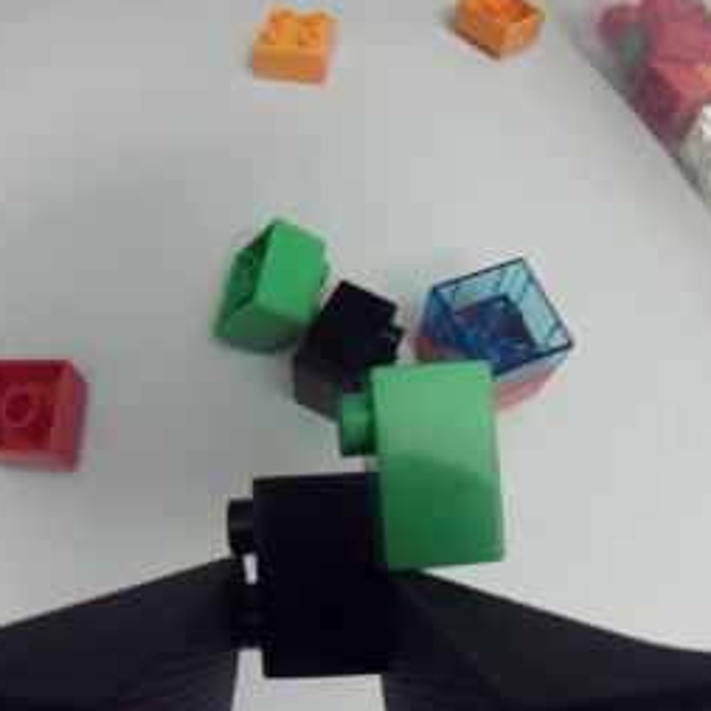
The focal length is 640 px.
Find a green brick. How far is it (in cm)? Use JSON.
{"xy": [276, 268], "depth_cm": 18.8}
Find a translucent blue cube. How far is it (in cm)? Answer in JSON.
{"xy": [490, 313], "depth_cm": 17.9}
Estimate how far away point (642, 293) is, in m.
0.225
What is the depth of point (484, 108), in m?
0.259
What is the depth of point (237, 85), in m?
0.265
